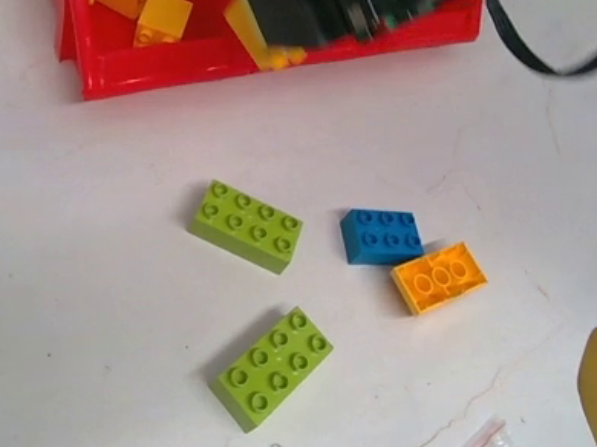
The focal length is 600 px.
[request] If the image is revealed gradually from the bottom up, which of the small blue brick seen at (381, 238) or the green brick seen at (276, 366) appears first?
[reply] the green brick
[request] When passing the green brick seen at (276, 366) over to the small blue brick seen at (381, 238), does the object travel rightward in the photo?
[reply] yes
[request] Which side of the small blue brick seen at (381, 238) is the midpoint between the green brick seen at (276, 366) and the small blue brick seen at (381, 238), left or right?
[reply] left
